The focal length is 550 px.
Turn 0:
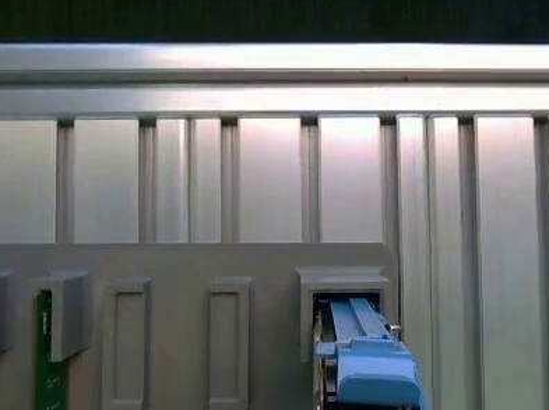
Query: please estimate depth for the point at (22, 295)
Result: I'd estimate 10.4 inches.
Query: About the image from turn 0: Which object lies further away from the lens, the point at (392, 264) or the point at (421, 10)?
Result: Farther: the point at (421, 10)
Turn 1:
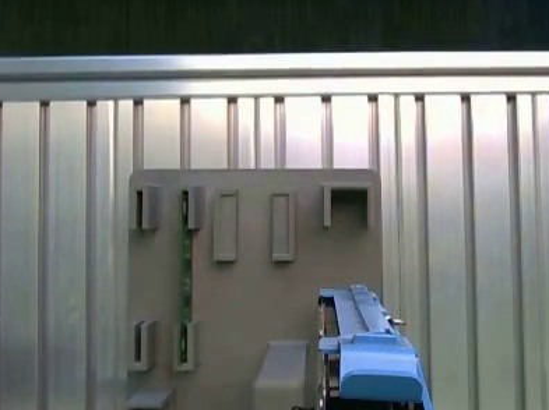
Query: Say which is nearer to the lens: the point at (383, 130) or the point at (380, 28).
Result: The point at (383, 130) is closer.
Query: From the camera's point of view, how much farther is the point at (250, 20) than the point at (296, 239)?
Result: Approximately 33.6 inches.
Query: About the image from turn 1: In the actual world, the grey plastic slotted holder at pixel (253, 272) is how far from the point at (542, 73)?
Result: Somewhere around 11.8 inches.
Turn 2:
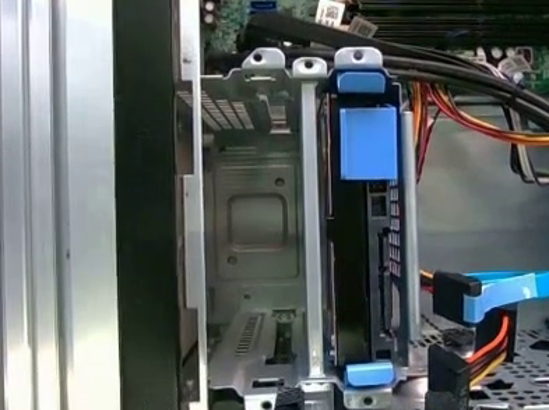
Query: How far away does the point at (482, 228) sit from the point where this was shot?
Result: It's 13.8 inches away.
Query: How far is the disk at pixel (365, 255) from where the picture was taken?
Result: Around 7.9 inches.
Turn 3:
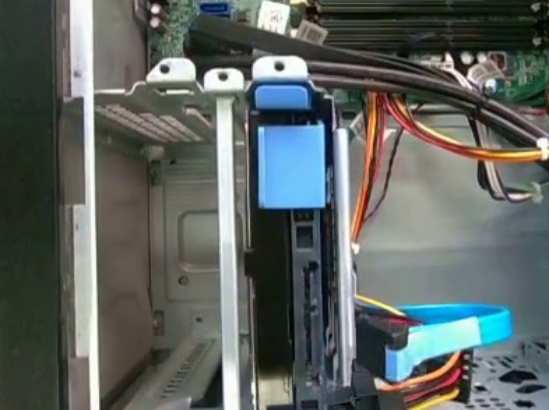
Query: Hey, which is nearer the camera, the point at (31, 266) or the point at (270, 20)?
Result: Looks like the point at (31, 266).
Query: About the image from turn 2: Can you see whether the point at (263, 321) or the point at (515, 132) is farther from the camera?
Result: The point at (263, 321) is the more distant one.
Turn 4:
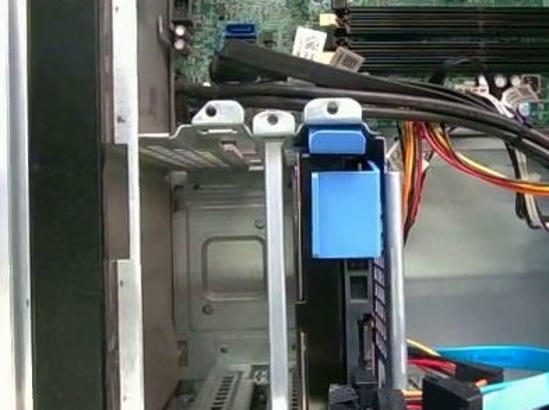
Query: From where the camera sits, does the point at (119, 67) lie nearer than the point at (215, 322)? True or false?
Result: True.
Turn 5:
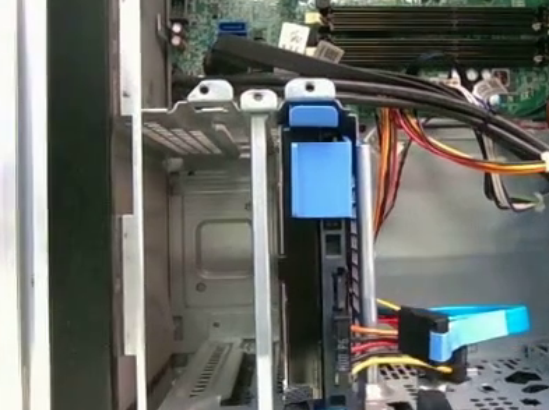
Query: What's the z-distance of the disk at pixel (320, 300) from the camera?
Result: Depth: 7.6 inches.
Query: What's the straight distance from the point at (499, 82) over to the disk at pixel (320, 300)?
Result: approx 7.6 inches
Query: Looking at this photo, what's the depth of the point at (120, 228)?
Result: Roughly 7.1 inches from the viewpoint.
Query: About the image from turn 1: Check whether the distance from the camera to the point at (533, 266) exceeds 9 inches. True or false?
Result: True.
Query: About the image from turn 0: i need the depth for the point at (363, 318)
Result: 6.9 inches.
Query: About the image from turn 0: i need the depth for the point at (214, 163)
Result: The depth is 10.8 inches.
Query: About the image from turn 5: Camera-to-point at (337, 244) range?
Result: Approximately 7.7 inches.
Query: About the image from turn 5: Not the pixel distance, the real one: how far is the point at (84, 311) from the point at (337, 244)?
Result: I get 3.3 inches.
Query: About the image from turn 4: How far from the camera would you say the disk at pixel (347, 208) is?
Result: The depth is 6.5 inches.
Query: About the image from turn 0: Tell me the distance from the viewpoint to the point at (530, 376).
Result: About 10.5 inches from the camera.
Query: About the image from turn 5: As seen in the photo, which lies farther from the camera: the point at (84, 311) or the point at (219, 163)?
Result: The point at (219, 163), it's more distant.
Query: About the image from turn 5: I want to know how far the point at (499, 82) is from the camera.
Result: I'd estimate 12.2 inches.
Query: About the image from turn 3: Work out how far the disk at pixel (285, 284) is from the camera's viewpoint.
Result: Looks like 7.1 inches.
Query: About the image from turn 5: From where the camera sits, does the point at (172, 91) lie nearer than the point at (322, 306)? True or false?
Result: False.
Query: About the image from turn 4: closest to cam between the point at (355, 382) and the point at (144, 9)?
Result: The point at (355, 382), it seems.
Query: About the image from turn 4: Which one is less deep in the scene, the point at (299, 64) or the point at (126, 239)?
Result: The point at (126, 239), I think.
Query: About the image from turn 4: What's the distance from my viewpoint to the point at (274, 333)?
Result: Approximately 6.6 inches.
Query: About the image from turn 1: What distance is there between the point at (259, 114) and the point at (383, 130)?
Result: Roughly 4.2 inches.
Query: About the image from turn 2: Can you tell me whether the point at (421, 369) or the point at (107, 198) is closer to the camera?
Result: The closer one is the point at (421, 369).
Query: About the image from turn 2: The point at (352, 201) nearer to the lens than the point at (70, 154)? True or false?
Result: True.
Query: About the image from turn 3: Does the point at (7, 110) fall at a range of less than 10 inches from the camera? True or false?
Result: True.
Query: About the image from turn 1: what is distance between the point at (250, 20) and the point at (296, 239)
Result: About 38.3 inches apart.
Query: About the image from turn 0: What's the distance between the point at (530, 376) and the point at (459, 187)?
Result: I'd say 4.0 inches.
